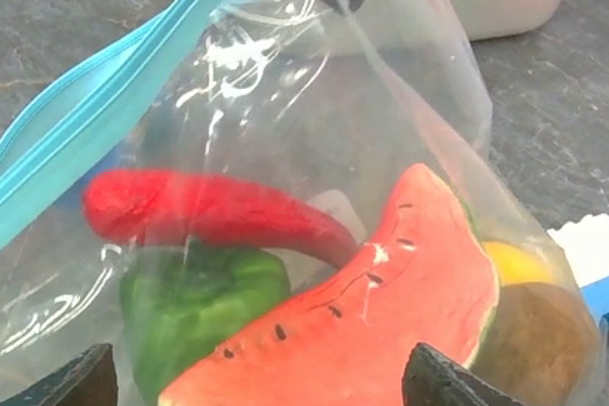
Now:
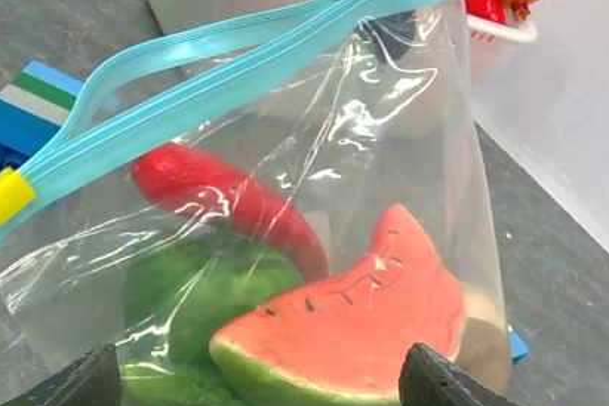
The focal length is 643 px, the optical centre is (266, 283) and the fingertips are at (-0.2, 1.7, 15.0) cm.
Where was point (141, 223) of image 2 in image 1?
[99, 265]
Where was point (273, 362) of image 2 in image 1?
out of view
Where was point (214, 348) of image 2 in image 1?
out of view
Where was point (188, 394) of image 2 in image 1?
out of view
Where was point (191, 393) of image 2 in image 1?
out of view
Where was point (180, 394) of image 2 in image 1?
out of view
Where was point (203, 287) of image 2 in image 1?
[164, 327]
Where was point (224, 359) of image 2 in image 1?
out of view
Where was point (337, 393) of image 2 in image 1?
out of view
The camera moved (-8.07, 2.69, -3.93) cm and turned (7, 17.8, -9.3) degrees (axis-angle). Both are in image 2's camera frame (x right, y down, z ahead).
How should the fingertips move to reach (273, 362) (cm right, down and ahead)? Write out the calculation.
Same point in image 1: out of view, so can't triangulate
Depth by eye ~ 21.1 cm
Right of the camera = (x - centre x) * depth / focal length = (273 - 266) * 21.1 / 643 = 0.2 cm
Down from the camera = (y - centre y) * depth / focal length = (362 - 283) * 21.1 / 643 = 2.6 cm
From the fingertips = (right, down, depth) - fingertips = (0.2, 2.6, 21.1) - (-0.2, 1.7, 15.0) = (0.4, 0.9, 6.1) cm
Is that point where the fingertips would close? no
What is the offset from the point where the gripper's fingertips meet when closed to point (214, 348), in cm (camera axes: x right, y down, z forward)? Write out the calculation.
Same point in image 1: out of view, so can't triangulate
Depth by eye ~ 21.0 cm
Right of the camera = (x - centre x) * depth / focal length = (214 - 266) * 21.0 / 643 = -1.7 cm
Down from the camera = (y - centre y) * depth / focal length = (348 - 283) * 21.0 / 643 = 2.1 cm
From the fingertips = (right, down, depth) - fingertips = (-1.7, 2.1, 21.0) - (-0.2, 1.7, 15.0) = (-1.5, 0.4, 6.0) cm
Is that point where the fingertips would close? no
